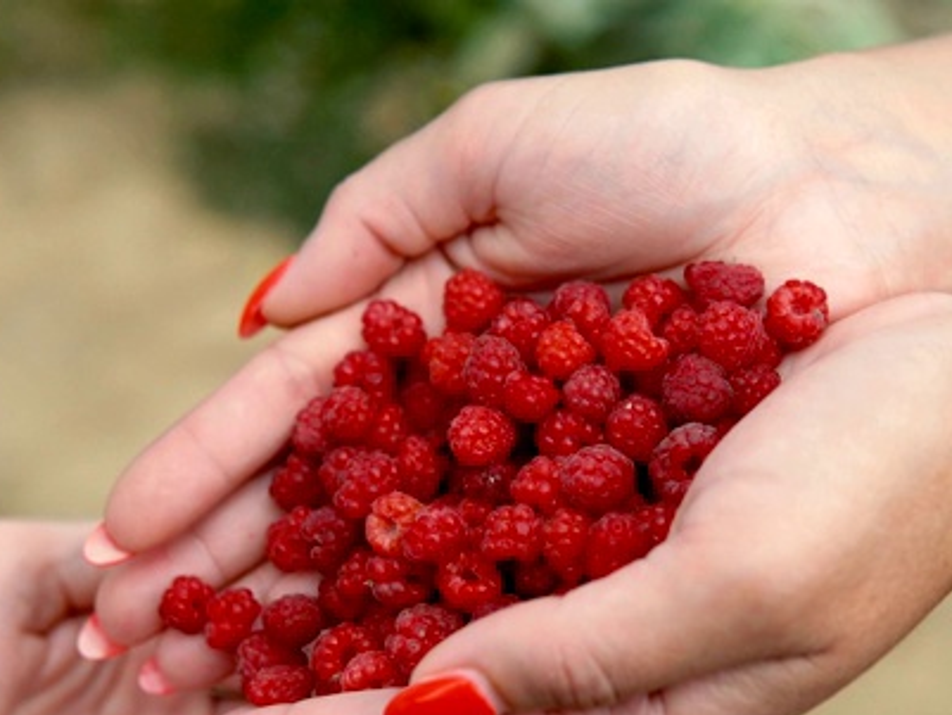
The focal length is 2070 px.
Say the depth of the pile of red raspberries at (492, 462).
Around 33.8 centimeters.
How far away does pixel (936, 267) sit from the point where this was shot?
The camera is 35.7 centimeters from pixel (936, 267).
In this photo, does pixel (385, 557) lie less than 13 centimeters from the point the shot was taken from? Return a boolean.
False
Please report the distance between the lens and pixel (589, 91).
The depth is 35.8 centimeters.
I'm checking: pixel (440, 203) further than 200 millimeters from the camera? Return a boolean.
True
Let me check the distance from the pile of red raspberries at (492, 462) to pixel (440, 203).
It's about 5.3 centimeters.
